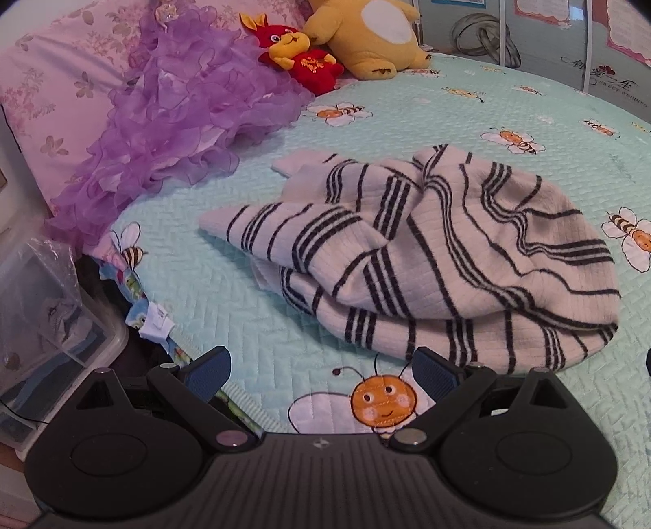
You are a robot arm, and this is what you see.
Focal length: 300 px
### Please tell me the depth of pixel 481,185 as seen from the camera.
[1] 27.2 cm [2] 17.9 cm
[1] 27.2 cm

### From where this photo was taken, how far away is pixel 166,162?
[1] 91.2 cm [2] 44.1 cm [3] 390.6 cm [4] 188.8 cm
[2] 44.1 cm

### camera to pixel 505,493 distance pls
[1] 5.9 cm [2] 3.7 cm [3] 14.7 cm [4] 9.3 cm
[2] 3.7 cm

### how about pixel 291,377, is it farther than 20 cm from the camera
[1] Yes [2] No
[1] Yes

